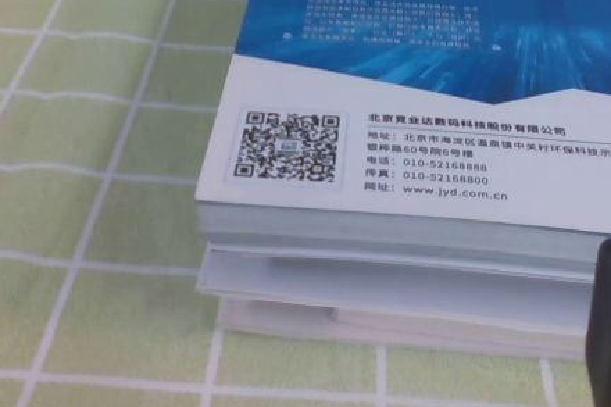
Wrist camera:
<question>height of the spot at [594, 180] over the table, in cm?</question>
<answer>5.9 centimetres.</answer>
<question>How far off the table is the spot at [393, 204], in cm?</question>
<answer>5.7 centimetres.</answer>
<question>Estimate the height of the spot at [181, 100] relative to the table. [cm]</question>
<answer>0.0 centimetres.</answer>
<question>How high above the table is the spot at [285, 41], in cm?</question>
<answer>5.8 centimetres.</answer>
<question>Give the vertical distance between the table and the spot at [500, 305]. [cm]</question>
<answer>2.0 centimetres.</answer>
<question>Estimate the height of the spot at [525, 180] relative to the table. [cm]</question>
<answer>5.8 centimetres.</answer>
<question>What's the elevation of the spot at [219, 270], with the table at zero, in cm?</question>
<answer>2.2 centimetres.</answer>
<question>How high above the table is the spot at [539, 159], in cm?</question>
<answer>5.9 centimetres.</answer>
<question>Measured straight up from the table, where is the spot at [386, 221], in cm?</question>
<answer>5.3 centimetres.</answer>
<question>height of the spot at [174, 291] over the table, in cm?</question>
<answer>0.0 centimetres.</answer>
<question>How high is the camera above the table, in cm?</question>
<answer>21.4 centimetres.</answer>
